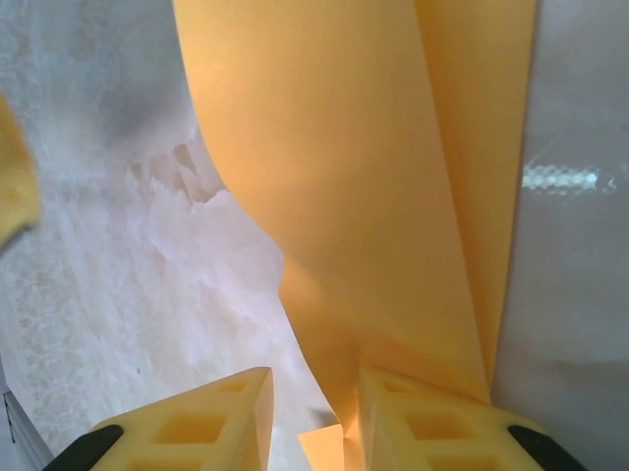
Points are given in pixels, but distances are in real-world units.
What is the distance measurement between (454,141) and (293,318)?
5.6cm

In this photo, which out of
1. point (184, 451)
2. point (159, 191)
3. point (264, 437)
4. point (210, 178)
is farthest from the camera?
point (159, 191)

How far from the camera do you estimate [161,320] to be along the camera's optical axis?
0.162 m

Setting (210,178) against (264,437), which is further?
(210,178)

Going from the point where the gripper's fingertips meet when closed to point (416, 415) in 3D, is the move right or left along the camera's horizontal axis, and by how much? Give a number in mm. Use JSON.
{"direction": "right", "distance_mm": 18}

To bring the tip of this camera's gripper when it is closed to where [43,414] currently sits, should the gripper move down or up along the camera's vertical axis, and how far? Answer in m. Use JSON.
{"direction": "down", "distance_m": 0.130}

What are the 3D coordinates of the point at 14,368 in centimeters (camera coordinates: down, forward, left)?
(14.3, 42.4, 33.4)

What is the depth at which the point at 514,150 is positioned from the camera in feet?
0.208

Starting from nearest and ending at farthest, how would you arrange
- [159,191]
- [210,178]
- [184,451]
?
[184,451]
[210,178]
[159,191]

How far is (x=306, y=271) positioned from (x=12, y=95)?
0.915ft

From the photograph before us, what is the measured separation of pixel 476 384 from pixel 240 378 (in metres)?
0.048

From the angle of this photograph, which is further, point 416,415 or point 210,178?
point 210,178

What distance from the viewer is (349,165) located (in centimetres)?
7.9

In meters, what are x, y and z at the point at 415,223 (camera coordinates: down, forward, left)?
(-0.003, 0.074, -0.019)

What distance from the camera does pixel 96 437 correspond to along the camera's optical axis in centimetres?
6.0

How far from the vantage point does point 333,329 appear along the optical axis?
3.54 inches

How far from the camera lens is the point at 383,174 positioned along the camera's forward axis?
76 millimetres

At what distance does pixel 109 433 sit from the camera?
6.2 centimetres

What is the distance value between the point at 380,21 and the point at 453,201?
3.5cm

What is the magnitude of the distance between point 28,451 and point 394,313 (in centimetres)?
56.2

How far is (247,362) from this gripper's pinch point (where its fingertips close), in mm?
40

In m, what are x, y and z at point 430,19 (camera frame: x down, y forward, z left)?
(-0.039, 0.067, -0.020)

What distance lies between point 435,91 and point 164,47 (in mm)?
100

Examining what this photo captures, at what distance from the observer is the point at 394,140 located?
0.240 ft

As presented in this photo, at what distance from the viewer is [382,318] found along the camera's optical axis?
0.268 feet

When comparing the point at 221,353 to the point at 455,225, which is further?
the point at 221,353

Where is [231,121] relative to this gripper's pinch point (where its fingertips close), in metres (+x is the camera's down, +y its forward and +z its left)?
(-0.064, 0.000, 0.021)
